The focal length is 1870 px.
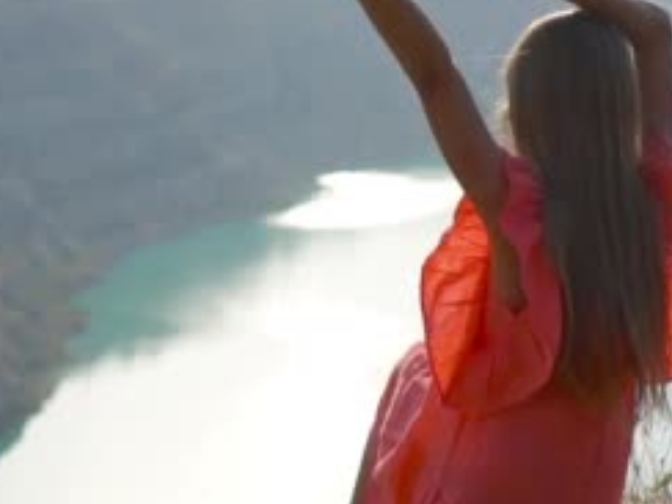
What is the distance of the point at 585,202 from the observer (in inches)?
112

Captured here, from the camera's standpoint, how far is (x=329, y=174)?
68.3 metres

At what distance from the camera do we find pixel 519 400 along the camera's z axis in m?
3.02

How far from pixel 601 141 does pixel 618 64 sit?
0.12 metres

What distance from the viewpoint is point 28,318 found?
51.1 metres

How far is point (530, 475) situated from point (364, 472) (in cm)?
37

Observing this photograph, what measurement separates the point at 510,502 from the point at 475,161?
667 mm

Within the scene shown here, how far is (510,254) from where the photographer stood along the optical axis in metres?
2.86

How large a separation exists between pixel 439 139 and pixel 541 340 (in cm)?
41

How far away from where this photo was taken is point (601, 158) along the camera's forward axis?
9.28 feet

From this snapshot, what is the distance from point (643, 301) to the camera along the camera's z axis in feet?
9.68

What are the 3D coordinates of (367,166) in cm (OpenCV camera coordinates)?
(117, -317, 6918)

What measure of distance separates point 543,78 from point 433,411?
65 cm

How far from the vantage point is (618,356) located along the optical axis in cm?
300

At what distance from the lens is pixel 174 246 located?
2377 inches

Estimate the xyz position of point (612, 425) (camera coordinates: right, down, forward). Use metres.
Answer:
(0.46, 0.29, 3.14)

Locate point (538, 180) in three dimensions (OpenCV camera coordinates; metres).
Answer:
(0.31, -0.11, 2.84)

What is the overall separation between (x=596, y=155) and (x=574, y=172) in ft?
0.14
